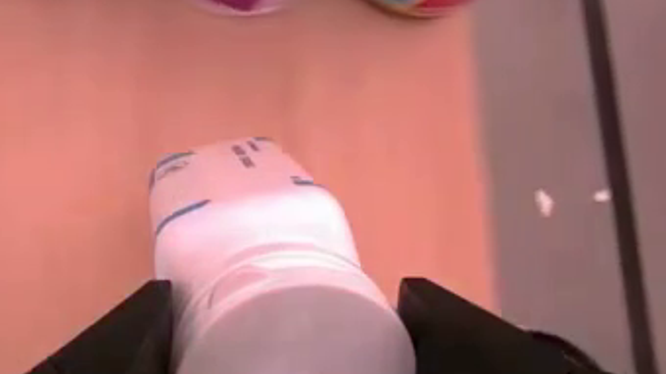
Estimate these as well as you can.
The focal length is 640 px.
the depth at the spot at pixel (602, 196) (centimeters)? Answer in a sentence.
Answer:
Seen from the camera, the spot at pixel (602, 196) lies at a depth of 162.7cm.
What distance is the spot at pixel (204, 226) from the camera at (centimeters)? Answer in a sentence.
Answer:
The distance from the camera to the spot at pixel (204, 226) is 11.0cm.
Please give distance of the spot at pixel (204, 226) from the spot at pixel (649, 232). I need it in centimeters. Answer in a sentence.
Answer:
The segment joining the spot at pixel (204, 226) and the spot at pixel (649, 232) has a length of 174.6cm.
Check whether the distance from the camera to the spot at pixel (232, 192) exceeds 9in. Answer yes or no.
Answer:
No.
